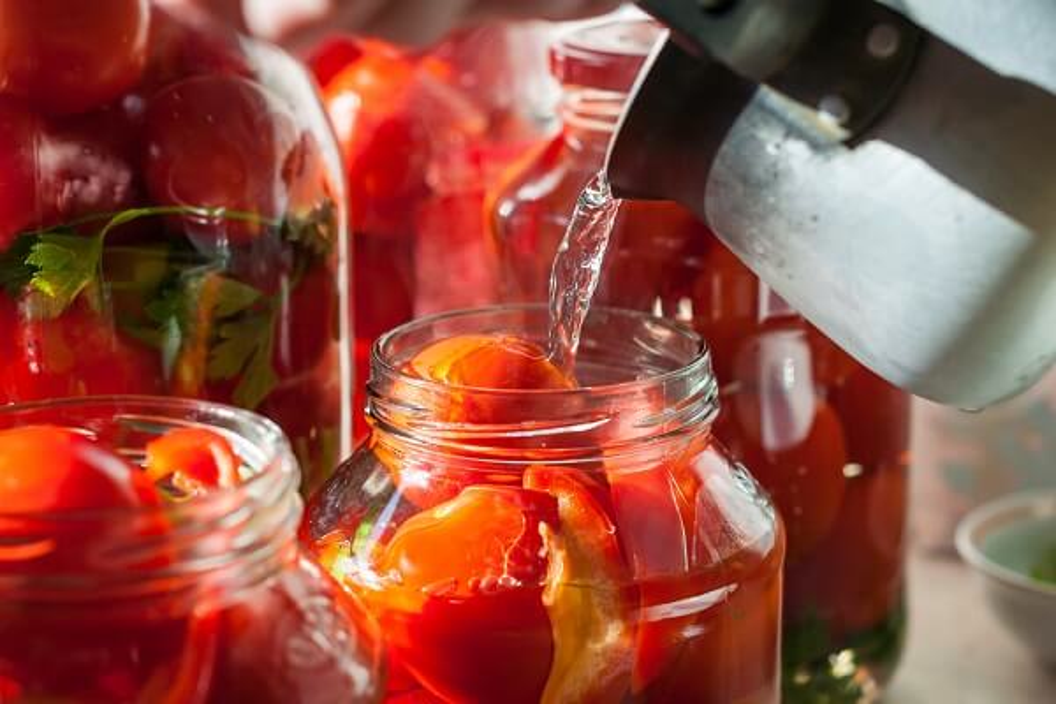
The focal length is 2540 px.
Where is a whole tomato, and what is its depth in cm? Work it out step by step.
Location: (220, 154)
Endpoints: (189, 78), (256, 236)
Size in pixels = √((256 − 189)² + (236 − 78)²) = 172 px
Actual size ≈ 4.4 cm
Depth = focal length × actual size ÷ size in pixels = 2540 × 4.4 ÷ 172 = 65.0 cm
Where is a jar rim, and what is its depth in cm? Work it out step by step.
Location: (548, 410)
Endpoints: (368, 400), (717, 386)
Size in pixels = √((717 − 368)² + (400 − 386)²) = 349 px
Actual size ≈ 8.5 cm
Depth = focal length × actual size ÷ size in pixels = 2540 × 8.5 ÷ 349 = 61.9 cm
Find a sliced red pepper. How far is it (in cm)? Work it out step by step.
Location: (657, 555)
Endpoints: (657, 678), (659, 465)
Size in pixels = √((659 − 657)² + (678 − 465)²) = 213 px
Actual size ≈ 5.1 cm
Depth = focal length × actual size ÷ size in pixels = 2540 × 5.1 ÷ 213 = 60.8 cm
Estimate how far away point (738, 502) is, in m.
0.63
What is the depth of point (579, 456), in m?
0.61
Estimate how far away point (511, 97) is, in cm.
87.7
